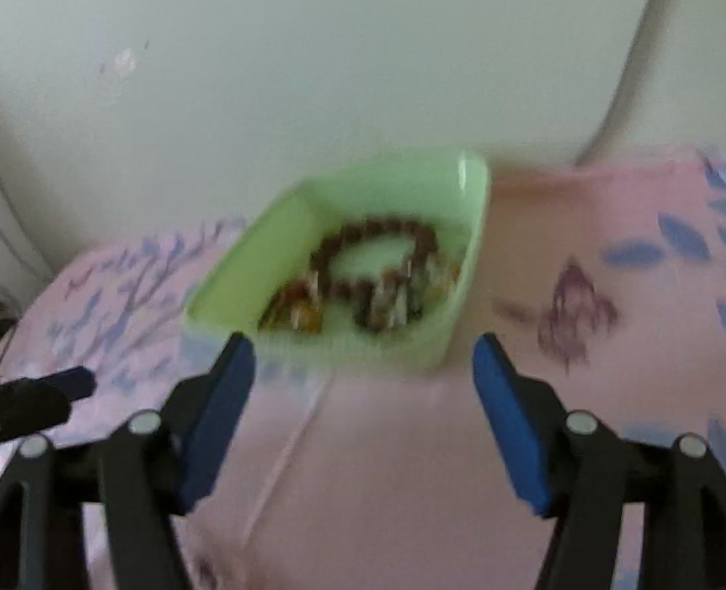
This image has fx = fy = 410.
Q: How far off is point [33, 161] from whoever took this picture, in cm? Number only.
A: 45.3
Q: quick q: point [176, 136] farther from cam than point [361, 7]? True or false?
A: true
Q: How far apart, point to point, are point [361, 7] and point [53, 119], in cm? Number only.
A: 42.9
Q: For this image, determine the depth of point [612, 333]. Answer in cm. Number only.
A: 18.2
Q: So is point [622, 132] further from the camera than 14 centimetres, would you say? True or false?
A: true
Q: depth from camera for point [219, 434]
Answer in cm. Number only.
A: 8.3
